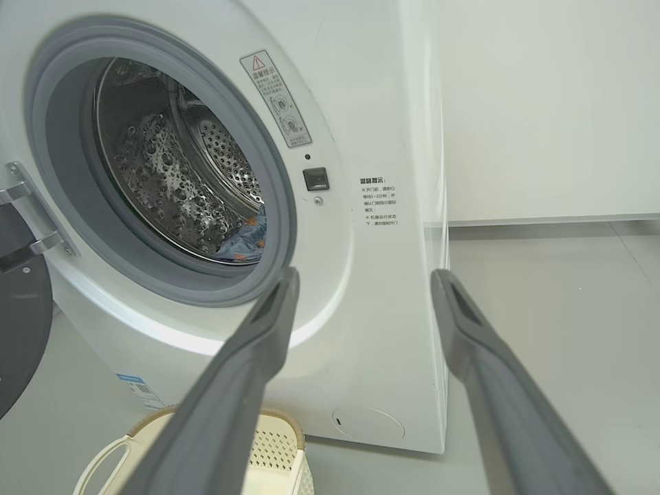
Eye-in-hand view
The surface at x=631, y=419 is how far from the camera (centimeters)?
That's 46.4 centimeters.

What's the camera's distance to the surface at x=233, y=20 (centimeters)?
It's roughly 24.0 centimeters from the lens.

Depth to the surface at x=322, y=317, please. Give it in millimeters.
Depth: 372 millimeters.

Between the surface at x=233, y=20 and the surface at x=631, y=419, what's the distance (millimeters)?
700 millimeters or so.

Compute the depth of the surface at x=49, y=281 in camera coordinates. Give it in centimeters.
I'd estimate 44.1 centimeters.

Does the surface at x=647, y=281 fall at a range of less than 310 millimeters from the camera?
No.

